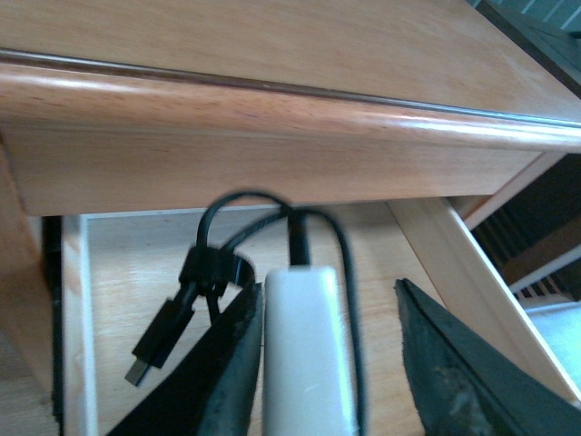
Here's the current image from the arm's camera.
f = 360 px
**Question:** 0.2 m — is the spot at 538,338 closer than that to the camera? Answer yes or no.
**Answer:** no

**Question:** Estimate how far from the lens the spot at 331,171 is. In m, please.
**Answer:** It's about 0.235 m away.

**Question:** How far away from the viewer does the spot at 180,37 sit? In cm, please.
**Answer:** Somewhere near 15.5 cm.

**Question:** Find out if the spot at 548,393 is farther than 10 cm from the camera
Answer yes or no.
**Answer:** no

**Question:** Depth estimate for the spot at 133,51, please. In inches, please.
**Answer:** Looks like 5.4 in.

